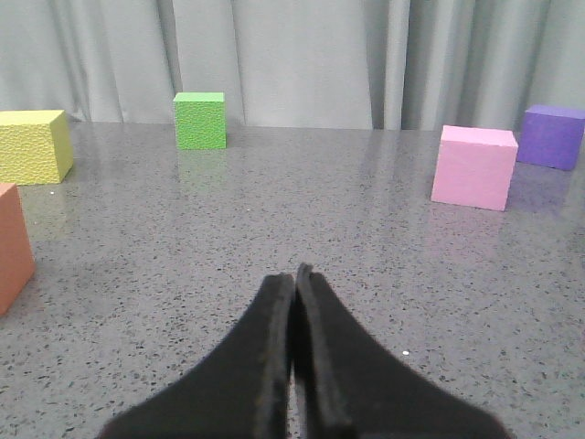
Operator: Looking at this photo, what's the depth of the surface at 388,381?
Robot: 69 millimeters
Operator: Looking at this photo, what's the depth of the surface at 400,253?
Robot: 341 millimeters
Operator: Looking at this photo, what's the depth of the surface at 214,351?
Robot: 78 millimeters
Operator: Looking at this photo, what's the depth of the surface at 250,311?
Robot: 96 millimeters
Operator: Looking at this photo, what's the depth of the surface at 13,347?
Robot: 242 millimeters
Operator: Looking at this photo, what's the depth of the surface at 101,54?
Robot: 649 millimeters
